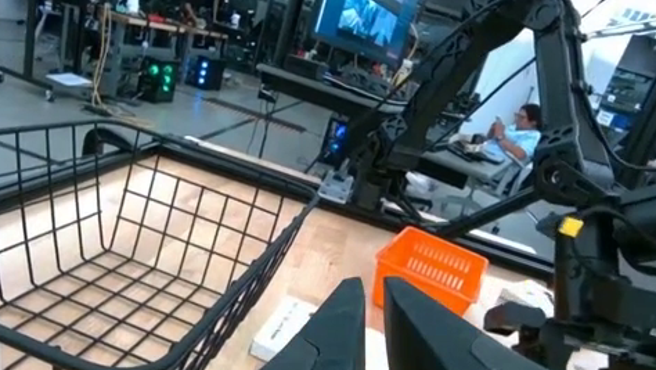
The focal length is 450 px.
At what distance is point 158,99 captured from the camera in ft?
13.718

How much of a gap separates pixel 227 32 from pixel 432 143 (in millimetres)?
3800

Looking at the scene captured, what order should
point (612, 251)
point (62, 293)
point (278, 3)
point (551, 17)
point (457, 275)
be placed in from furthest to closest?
1. point (278, 3)
2. point (457, 275)
3. point (551, 17)
4. point (612, 251)
5. point (62, 293)

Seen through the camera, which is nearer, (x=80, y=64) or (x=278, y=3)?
(x=80, y=64)

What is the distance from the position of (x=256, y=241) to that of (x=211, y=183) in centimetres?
18.7

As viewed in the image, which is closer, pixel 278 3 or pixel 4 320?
pixel 4 320

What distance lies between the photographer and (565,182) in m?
0.430

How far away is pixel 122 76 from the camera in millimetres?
3939

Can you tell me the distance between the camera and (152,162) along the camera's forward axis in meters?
0.702

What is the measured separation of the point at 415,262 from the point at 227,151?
1.385 ft

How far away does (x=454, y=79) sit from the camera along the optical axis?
25.10 inches

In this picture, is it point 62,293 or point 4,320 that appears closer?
point 4,320

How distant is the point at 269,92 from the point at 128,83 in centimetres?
303.1

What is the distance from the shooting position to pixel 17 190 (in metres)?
0.466

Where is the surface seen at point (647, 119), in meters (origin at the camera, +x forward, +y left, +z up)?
(0.652, -0.464, 0.094)

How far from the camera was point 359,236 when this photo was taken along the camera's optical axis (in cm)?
66.8

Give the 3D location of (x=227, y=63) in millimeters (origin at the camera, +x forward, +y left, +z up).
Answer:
(4620, 1016, 1228)

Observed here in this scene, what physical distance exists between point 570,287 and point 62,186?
548mm

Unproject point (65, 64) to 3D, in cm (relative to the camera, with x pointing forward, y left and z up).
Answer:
(376.1, 217.6, 99.6)

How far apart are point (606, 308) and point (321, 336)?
370 millimetres

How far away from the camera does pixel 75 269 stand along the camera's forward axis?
0.390m

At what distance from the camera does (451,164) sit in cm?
119.3

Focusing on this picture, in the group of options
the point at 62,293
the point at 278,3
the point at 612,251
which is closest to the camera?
the point at 62,293
